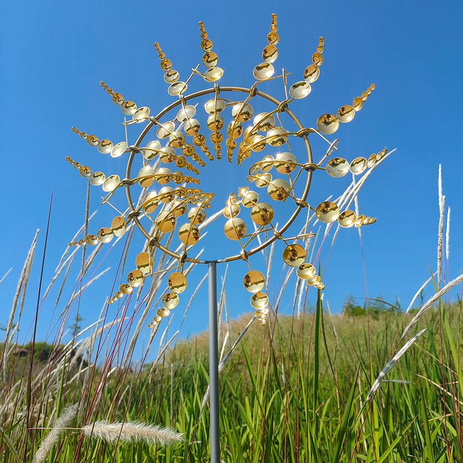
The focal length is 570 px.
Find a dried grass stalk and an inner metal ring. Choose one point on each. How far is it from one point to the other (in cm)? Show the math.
Dried grass stalk: pixel (392, 364), depth ~ 76.9 cm
Inner metal ring: pixel (273, 236), depth ~ 70.2 cm
Gap across the image ~ 23.8 cm
Depth gap = 76.9 - 70.2 = 6.7 cm
Straight-line distance = sqrt(gap across the image**2 + depth gap**2) = sqrt(23.8**2 + 6.7**2) = 24.7 cm
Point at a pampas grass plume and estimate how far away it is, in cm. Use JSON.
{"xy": [132, 432], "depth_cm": 70.4}
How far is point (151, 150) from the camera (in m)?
0.76
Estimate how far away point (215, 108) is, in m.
0.74
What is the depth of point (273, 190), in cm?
69.6
